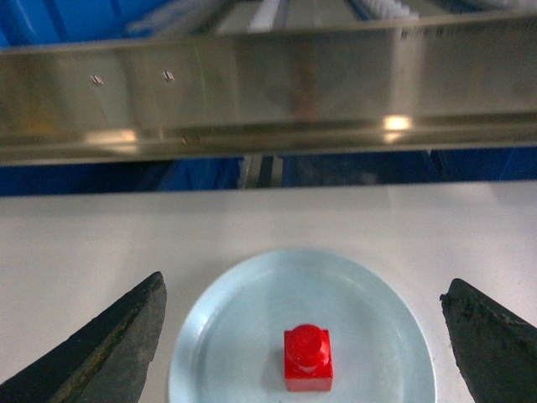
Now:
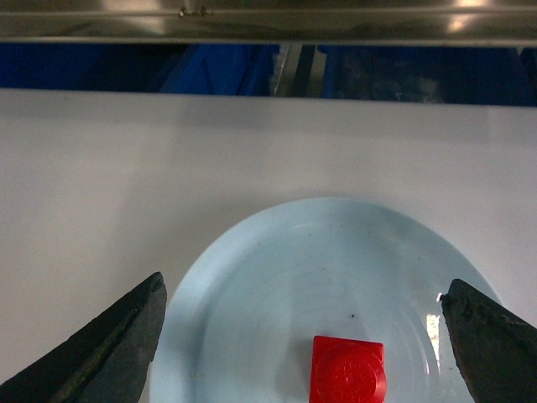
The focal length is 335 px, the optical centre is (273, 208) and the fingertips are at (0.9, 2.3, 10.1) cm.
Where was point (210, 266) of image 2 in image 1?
[207, 305]
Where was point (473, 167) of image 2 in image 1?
[382, 224]
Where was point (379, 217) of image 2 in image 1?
[323, 260]
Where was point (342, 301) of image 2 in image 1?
[303, 319]
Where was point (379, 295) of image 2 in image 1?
[328, 313]
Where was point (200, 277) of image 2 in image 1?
[200, 314]
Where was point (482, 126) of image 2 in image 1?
[384, 198]
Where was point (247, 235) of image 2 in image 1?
[232, 281]
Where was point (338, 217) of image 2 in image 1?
[296, 262]
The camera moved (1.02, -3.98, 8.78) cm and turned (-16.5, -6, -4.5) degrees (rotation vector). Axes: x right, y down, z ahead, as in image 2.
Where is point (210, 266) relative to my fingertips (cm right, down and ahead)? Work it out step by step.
Match in image 1: (207, 305)
Lens distortion: small
Without the rotation = (207, 305) rotated by (16.5, 6, 4.5) degrees = (241, 201)
Parallax in y = 201 - 266 = -65 px
Pixels from centre = 201 - 208 = -7 px
Depth = (focal length * move down - pixels from centre * move ahead) / parallax = (335 * (-3.98) - (-7) * 8.78) / (-65) = (-1333.3 - (-61.46)) / (-65) = -1271.84 / (-65) = 19.6 cm
Right of the camera = (x - centre x) * depth / focal length = (210 - 273) * 19.6 / 335 = -3.7 cm
Down from the camera = (y - centre y) * depth / focal length = (266 - 208) * 19.6 / 335 = 3.4 cm
From the fingertips = (right, down, depth) - fingertips = (-3.7, 3.4, 19.6) - (0.9, 2.3, 10.1) = (-4.6, 1.1, 9.5) cm
Between the fingers? no
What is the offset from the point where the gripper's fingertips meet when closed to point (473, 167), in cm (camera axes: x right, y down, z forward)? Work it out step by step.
Match in image 1: (382, 224)
Lens distortion: small
Without the rotation = (382, 224) rotated by (16.5, 6, 4.5) degrees = (428, 135)
Parallax in x = 428 - 473 = -45 px
Pixels from centre = 428 - 273 = 155 px
Depth = (focal length * move right - pixels from centre * move ahead) / parallax = (335 * 1.02 - 155 * 8.78) / (-45) = (341.7 - 1360.9) / (-45) = -1019.2 / (-45) = 22.6 cm
Right of the camera = (x - centre x) * depth / focal length = (473 - 273) * 22.6 / 335 = 13.5 cm
Down from the camera = (y - centre y) * depth / focal length = (167 - 208) * 22.6 / 335 = -2.8 cm
From the fingertips = (right, down, depth) - fingertips = (13.5, -2.8, 22.6) - (0.9, 2.3, 10.1) = (12.6, -5.1, 12.5) cm
Between the fingers? no
